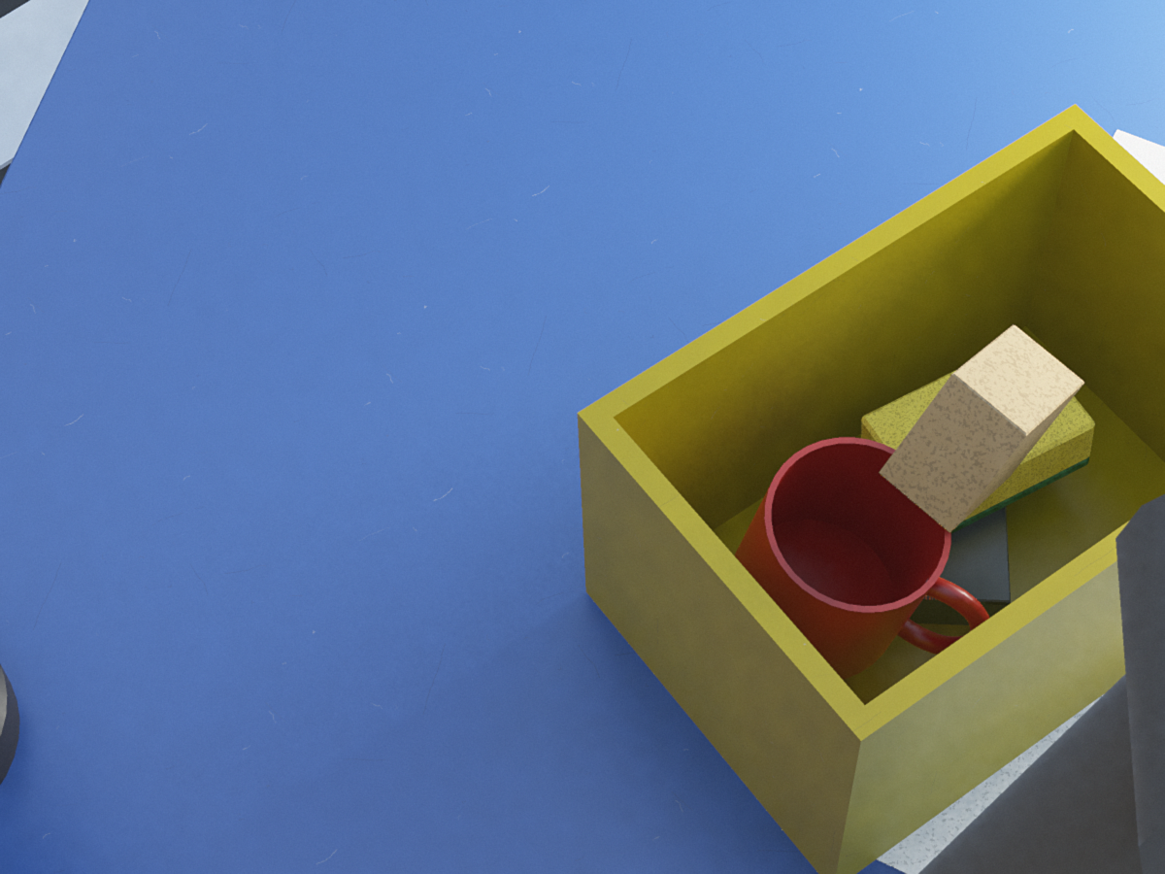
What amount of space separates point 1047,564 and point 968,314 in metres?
0.14

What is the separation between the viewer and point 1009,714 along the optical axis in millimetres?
1054

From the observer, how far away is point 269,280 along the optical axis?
128.5cm

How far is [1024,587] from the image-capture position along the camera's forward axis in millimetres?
1166

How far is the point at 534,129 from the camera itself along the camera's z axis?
1338mm

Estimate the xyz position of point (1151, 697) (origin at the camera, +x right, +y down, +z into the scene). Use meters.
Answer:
(0.145, 0.066, 0.583)

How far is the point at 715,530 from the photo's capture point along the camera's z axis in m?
1.19

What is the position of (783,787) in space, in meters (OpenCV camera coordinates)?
(0.094, 0.163, 1.064)

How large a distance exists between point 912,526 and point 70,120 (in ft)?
1.89

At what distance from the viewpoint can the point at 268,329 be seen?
4.156ft

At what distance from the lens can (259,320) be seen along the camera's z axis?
1.27 m

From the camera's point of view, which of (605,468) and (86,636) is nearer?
(605,468)

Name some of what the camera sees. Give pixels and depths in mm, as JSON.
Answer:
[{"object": "mug", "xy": [850, 555], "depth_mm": 1136}]

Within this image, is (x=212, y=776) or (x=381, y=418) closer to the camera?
(x=212, y=776)

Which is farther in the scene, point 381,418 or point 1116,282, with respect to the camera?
point 381,418

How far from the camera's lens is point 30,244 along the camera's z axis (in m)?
1.30

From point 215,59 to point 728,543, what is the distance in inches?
17.70

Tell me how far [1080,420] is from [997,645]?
0.21 meters
